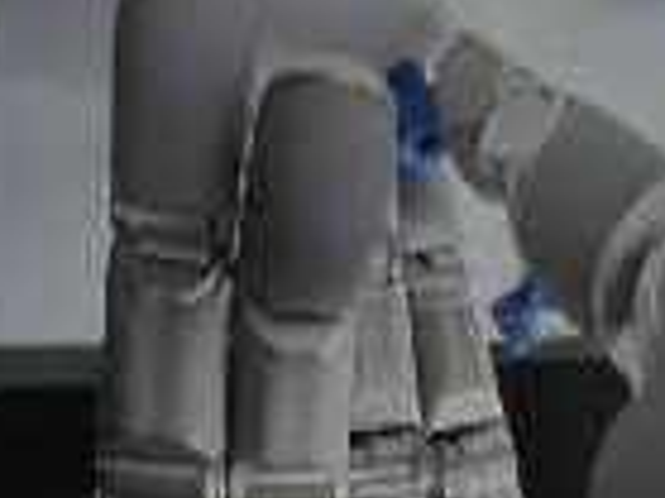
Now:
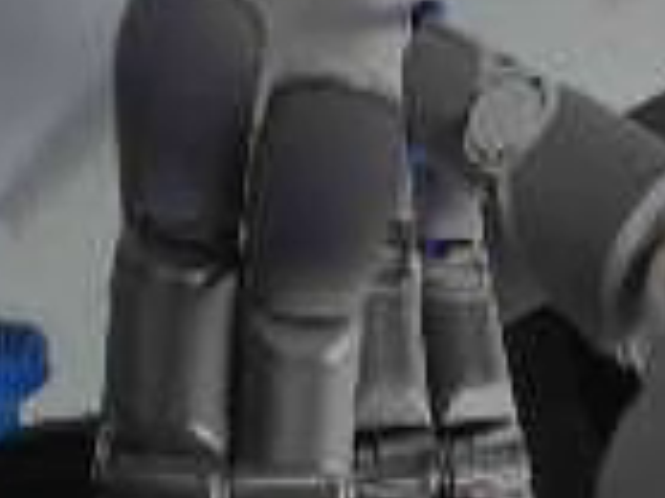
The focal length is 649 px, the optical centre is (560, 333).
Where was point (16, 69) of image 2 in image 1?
out of view
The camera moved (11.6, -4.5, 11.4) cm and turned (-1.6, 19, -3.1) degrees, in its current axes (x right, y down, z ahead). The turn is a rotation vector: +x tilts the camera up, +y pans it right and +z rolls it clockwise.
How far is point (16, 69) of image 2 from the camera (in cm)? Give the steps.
Same point in image 1: out of view, so can't triangulate
Depth by eye ≈ 8.6 cm
